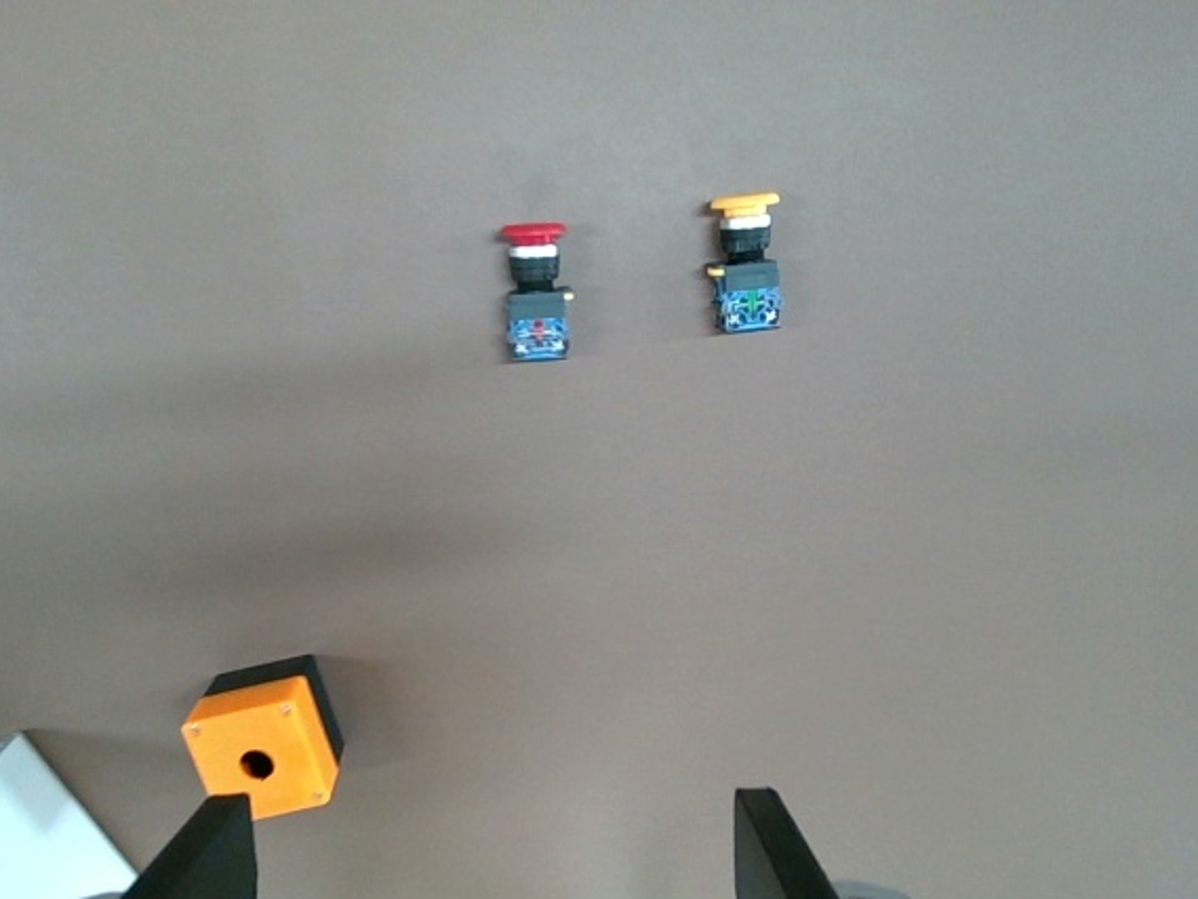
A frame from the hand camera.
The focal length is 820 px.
Q: Looking at the picture, what's the actual width of the orange box @ [262, 737]?
A) 0.059 m B) 0.093 m C) 0.147 m
A: B
Q: Estimate how far from the lens the orange box @ [262, 737] is.
A) 0.309 m B) 0.504 m C) 0.824 m
A: B
